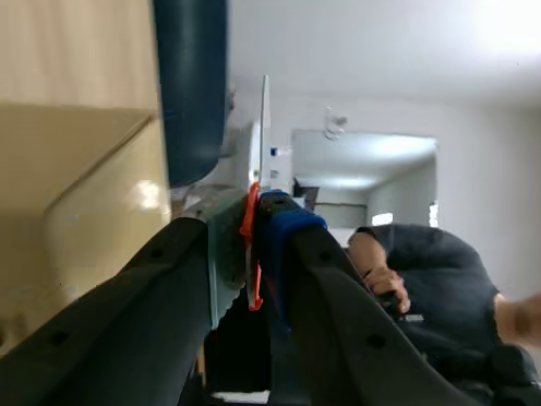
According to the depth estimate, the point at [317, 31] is 2.1 m from the camera.
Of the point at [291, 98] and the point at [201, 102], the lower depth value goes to the point at [201, 102].
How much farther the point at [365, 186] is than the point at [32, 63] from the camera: 3.3 m.
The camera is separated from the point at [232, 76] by 2.7 m.
